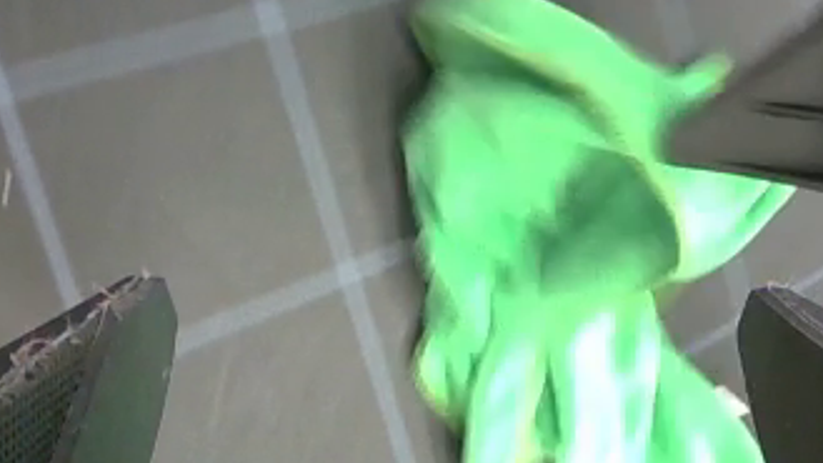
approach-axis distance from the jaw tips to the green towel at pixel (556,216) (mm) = 182
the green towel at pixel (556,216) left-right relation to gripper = right
